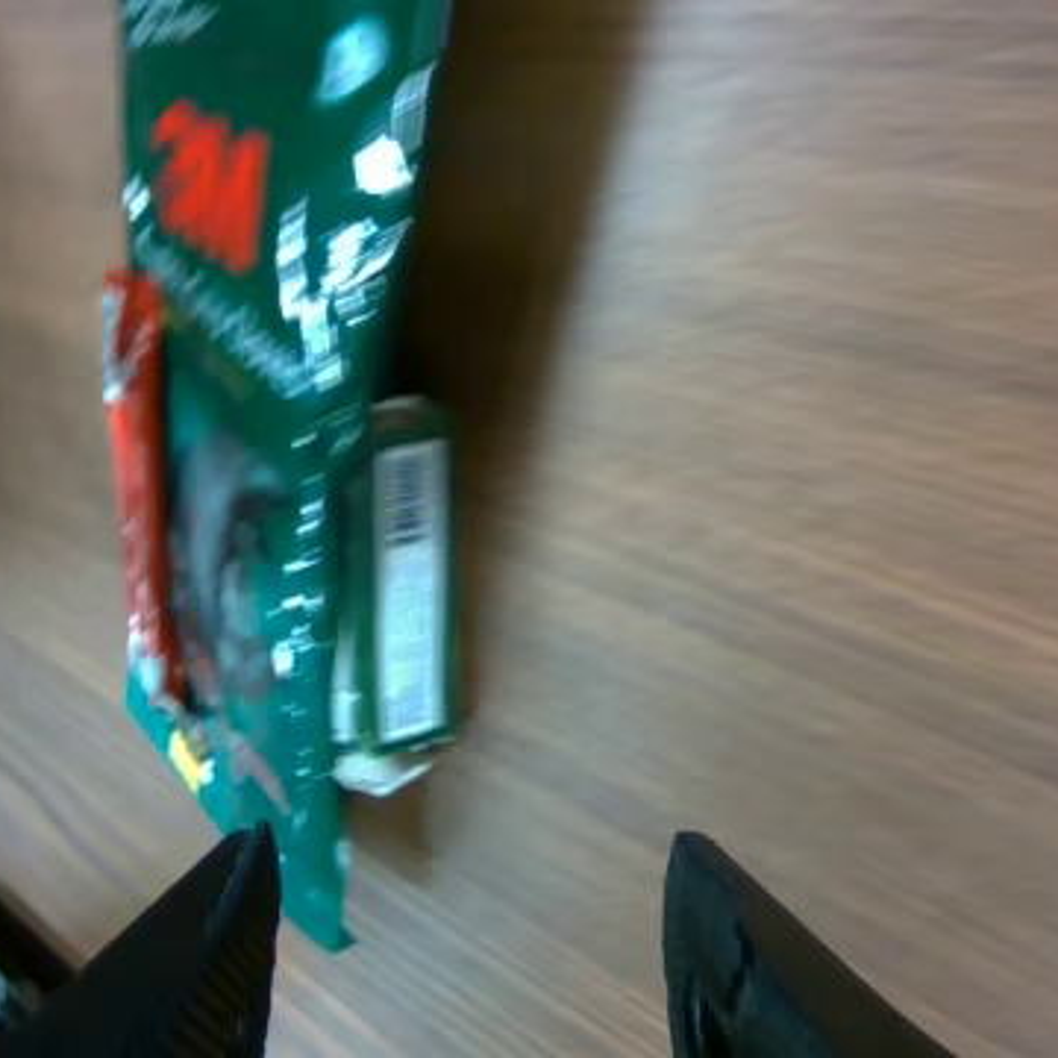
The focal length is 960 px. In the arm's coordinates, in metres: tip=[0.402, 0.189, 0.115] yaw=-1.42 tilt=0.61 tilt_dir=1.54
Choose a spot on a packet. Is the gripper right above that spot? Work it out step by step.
Packet: pixel (280, 86)
Going straight down, the gripper lands at: (827, 537)
Error right in the image: about -0.115 m
Error up in the image: about 0.088 m
Image right, in the arm's axes = (cos(yaw), sin(yaw)) = (cos(-1.42), sin(-1.42)) = (0.150, -0.989)
Image up, in the arm's axes = (-sin(yaw), cos(yaw)) = (0.989, 0.150)
Move = error right * image right + error up * image up = -0.115 * (0.150, -0.989) + 0.088 * (0.989, 0.150) = (0.070, 0.127) m
Target = tip + move = (0.402, 0.189) + (0.070, 0.127) = (0.472, 0.316) m
Length of the move = sqrt(0.070^2 + 0.127^2) = 0.145 m
Lined up (within 0.02 m)? 0.145 >= 0.02, so no
